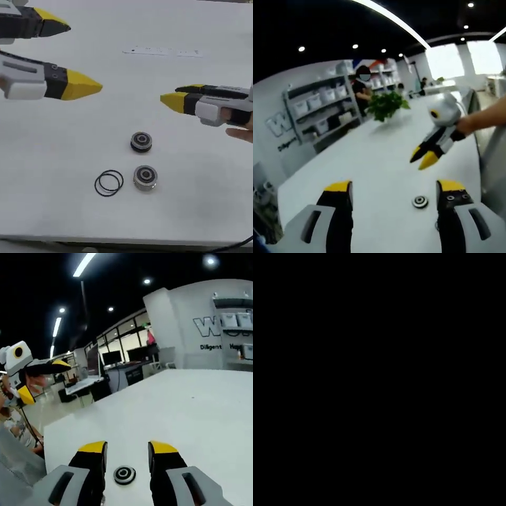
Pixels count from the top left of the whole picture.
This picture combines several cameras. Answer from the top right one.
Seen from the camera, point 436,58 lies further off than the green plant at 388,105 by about 309.2 centimeters.
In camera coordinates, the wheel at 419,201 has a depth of 24.4 centimeters.
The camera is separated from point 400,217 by 23.3 centimeters.
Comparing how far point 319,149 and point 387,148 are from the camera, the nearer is point 387,148.
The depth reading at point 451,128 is 22.8 centimeters.
